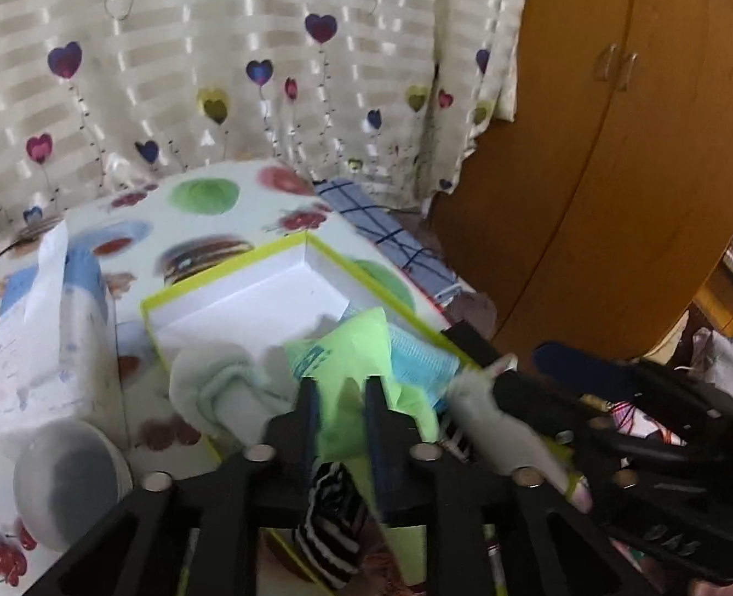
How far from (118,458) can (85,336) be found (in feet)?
0.255

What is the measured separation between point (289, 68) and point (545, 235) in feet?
2.354

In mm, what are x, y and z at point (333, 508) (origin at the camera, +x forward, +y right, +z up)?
(134, -13, -97)

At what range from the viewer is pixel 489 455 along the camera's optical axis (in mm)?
162

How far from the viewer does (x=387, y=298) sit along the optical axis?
0.803 feet

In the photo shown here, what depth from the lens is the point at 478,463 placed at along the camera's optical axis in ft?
0.544

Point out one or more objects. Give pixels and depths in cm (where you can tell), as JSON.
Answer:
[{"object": "light-blue face mask", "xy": [418, 360], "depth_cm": 17.7}, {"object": "white bowl", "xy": [65, 481]}, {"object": "wooden wardrobe", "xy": [613, 147]}, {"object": "pale rolled sock", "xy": [222, 386], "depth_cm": 14.5}, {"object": "lime-green cloth", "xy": [355, 348], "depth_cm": 14.0}, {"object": "black-and-white striped sock", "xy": [333, 524], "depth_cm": 12.9}]

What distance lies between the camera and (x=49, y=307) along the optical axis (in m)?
0.117

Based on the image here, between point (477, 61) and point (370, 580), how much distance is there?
0.868m

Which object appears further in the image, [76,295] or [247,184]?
[247,184]

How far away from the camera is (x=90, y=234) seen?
0.284 meters

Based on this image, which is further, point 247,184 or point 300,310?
point 247,184

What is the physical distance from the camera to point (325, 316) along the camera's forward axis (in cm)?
26.1

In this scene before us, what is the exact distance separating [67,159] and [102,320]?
16.23 inches

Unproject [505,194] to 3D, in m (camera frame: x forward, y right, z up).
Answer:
(0.843, 0.385, 0.280)

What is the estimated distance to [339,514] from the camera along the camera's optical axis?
13.4cm

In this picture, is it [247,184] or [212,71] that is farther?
[212,71]

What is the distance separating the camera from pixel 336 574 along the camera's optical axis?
0.368ft
